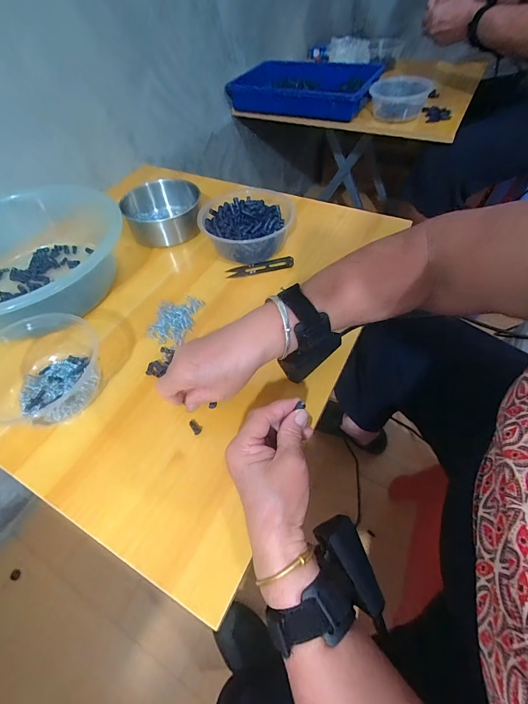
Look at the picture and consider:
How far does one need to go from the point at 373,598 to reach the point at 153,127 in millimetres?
825

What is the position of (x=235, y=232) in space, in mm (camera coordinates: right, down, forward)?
(-42, -174, 477)

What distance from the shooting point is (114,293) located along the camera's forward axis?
1.532 feet

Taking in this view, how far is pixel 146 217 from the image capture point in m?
0.546

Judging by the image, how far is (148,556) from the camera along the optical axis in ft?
0.880

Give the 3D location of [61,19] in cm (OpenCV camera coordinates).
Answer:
(-29.3, -48.1, 47.4)

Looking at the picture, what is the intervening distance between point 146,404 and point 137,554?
0.144 meters

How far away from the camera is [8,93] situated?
1.551 feet

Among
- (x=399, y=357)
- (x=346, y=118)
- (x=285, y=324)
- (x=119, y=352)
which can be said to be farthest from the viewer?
(x=346, y=118)

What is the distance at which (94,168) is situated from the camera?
0.601 meters

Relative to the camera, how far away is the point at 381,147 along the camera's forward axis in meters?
0.978

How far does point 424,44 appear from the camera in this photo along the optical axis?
799 millimetres

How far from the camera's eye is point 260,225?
483mm

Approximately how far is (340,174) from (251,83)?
1.349ft

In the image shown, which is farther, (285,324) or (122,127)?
(122,127)

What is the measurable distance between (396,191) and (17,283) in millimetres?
1143

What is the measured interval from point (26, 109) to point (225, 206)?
33.2cm

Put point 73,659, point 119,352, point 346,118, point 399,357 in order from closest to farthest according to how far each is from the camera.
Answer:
point 119,352, point 399,357, point 73,659, point 346,118

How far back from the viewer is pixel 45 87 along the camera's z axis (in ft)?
1.640

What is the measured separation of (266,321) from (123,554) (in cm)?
23.3

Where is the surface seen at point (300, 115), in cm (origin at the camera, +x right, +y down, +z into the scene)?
(8.2, -52.8, 73.2)

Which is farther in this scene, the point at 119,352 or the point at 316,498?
the point at 316,498

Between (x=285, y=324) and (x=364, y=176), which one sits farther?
(x=364, y=176)
